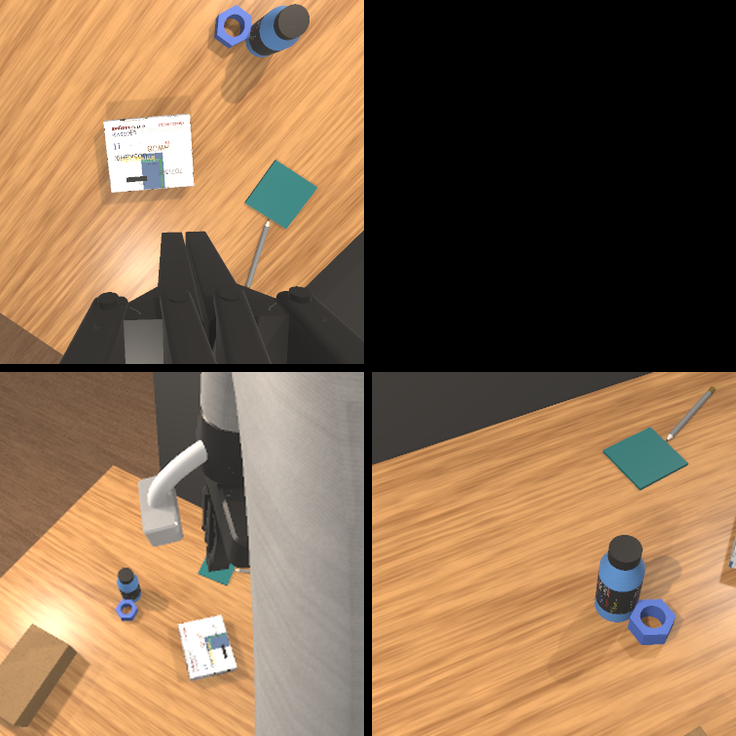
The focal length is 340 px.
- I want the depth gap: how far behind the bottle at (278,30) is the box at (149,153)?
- Approx. 7.5 centimeters
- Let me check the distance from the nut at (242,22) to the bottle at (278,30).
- Approx. 8.1 centimeters
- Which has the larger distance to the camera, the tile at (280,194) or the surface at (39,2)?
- The tile at (280,194)
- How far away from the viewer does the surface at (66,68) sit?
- Approx. 41.0 centimeters
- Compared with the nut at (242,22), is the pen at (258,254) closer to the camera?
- No
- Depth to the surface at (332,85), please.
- Approx. 44.3 centimeters
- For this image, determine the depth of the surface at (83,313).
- Approx. 48.9 centimeters
